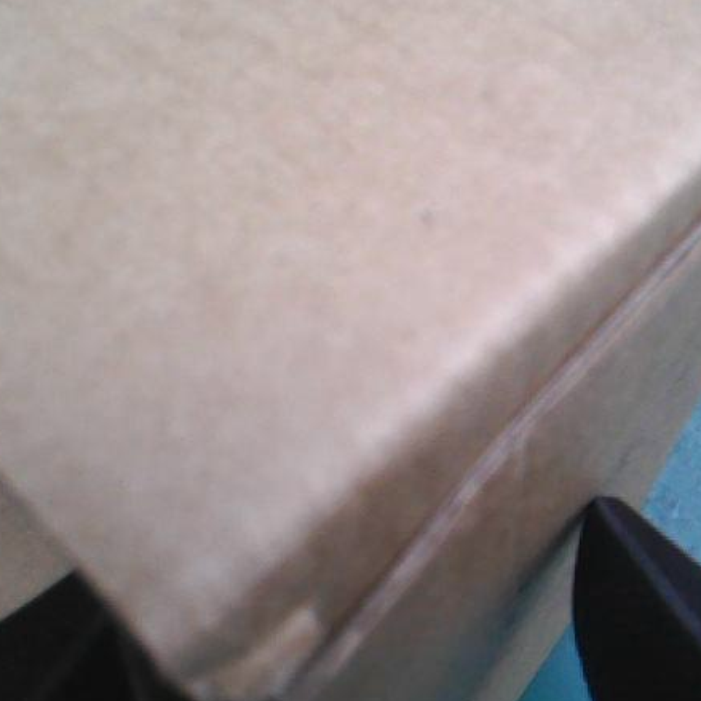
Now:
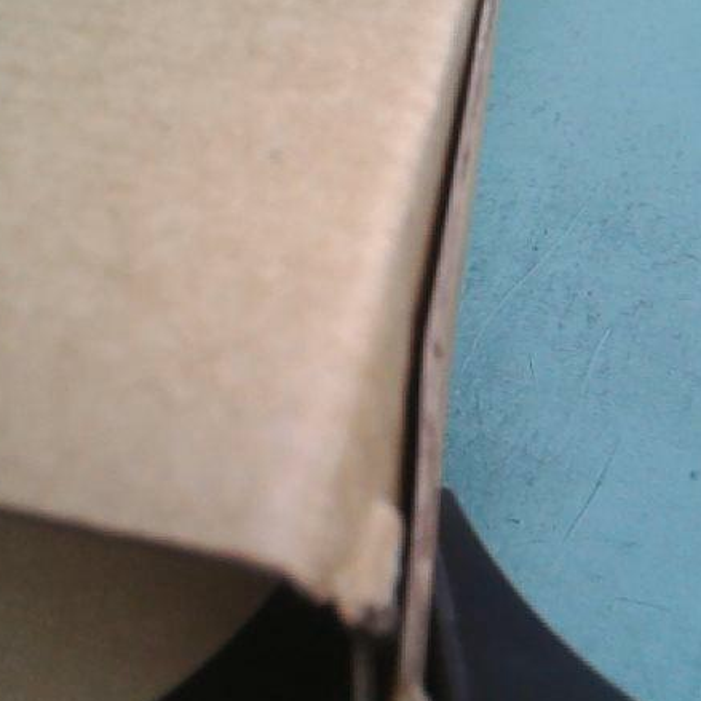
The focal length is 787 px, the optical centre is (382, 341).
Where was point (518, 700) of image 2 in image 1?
on the gripper
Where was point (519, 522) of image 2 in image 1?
out of view
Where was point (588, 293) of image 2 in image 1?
out of view
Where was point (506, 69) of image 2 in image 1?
out of view
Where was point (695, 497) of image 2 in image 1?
out of view
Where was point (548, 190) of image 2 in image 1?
out of view
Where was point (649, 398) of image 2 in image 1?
out of view
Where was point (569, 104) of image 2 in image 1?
out of view
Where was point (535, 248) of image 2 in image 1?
out of view
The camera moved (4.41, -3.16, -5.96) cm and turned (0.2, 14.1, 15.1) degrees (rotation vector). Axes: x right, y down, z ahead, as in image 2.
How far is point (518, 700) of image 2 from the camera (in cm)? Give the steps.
Same point in image 1: it moves with the camera, so can't triangulate
Estimated depth ≈ 6.9 cm
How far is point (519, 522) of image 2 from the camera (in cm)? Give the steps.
Same point in image 1: out of view, so can't triangulate
Estimated depth ≈ 31.2 cm
